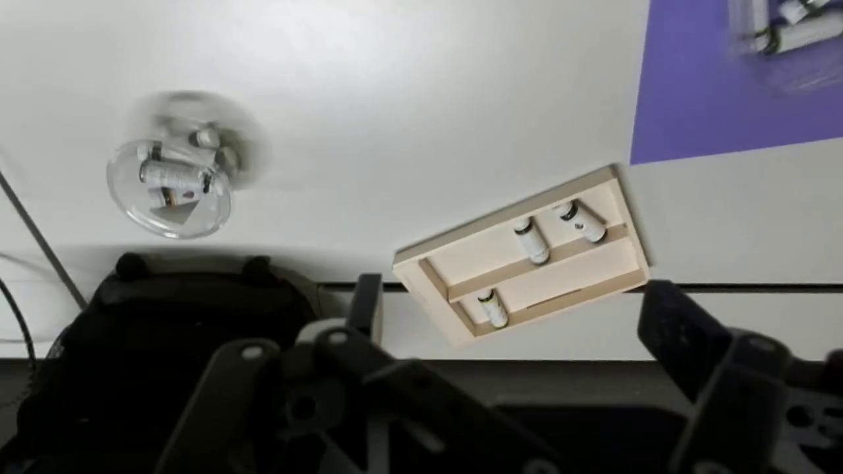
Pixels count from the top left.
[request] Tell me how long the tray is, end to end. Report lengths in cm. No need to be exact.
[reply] ~28cm.
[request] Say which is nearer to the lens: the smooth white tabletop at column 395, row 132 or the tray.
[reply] The smooth white tabletop.
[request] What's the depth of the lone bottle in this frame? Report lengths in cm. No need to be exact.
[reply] ~66cm.
